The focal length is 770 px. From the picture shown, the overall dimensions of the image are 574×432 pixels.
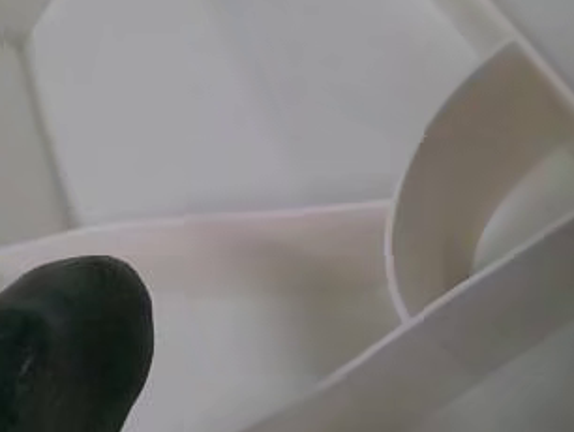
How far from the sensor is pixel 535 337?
115mm

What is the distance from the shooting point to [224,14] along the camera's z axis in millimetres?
199

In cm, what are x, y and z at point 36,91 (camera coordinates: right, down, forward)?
(-7.1, -3.5, 21.7)

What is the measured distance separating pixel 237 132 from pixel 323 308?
5.7 centimetres

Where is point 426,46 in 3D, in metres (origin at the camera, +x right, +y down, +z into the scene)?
(0.029, -0.035, 0.157)

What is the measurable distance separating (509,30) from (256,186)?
0.198 ft

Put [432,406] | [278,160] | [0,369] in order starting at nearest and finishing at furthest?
[0,369]
[432,406]
[278,160]

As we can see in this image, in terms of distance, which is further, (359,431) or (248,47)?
(248,47)

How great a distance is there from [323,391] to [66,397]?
0.059 meters

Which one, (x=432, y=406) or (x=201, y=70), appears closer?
(x=432, y=406)

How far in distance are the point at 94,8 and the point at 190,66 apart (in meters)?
0.049

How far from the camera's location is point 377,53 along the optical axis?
6.49 inches

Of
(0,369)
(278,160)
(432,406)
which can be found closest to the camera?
(0,369)

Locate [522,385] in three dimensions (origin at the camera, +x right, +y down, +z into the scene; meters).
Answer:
(0.036, 0.026, 0.115)

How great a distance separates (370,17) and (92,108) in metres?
0.081

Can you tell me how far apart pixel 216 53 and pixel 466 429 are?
0.380 feet

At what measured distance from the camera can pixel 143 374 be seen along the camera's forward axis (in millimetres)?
102

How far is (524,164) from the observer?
0.414 ft

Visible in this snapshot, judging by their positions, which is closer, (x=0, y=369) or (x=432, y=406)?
(x=0, y=369)

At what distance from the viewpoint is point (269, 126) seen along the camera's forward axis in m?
0.173

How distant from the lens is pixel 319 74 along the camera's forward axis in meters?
0.172

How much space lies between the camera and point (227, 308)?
148mm

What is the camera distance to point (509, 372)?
0.383ft
